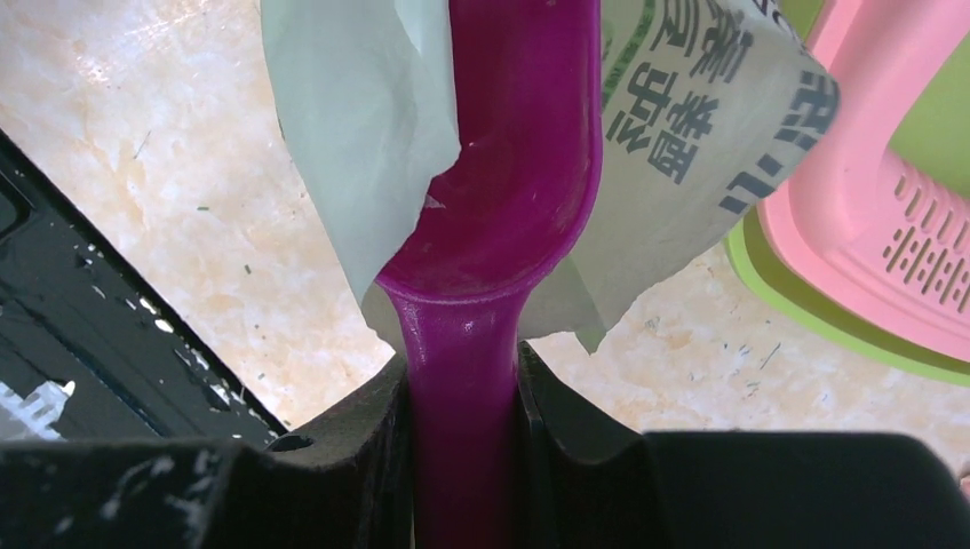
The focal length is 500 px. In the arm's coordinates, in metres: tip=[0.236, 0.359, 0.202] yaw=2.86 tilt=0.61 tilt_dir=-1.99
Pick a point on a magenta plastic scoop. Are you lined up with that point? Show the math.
Magenta plastic scoop: at (510, 203)
Going straight down, the gripper lands at: (472, 346)
Gap right in the image ~ 0.003 m
Gap up in the image ~ 0.048 m
Image right, in the arm's axes = (cos(yaw), sin(yaw)) = (cos(2.86), sin(2.86)) = (-0.961, 0.278)
Image up, in the arm's axes = (-sin(yaw), cos(yaw)) = (-0.278, -0.961)
Move = gap right * image right + gap up * image up = 0.003 * (-0.961, 0.278) + 0.048 * (-0.278, -0.961) = (-0.016, -0.045) m
Target = tip + move = (0.236, 0.359) + (-0.016, -0.045) = (0.220, 0.314) m
Length of the move = sqrt((-0.016)**2 + (-0.045)**2) = 0.048 m
Lined up (within 0.02 m)? 0.048 >= 0.02, so no
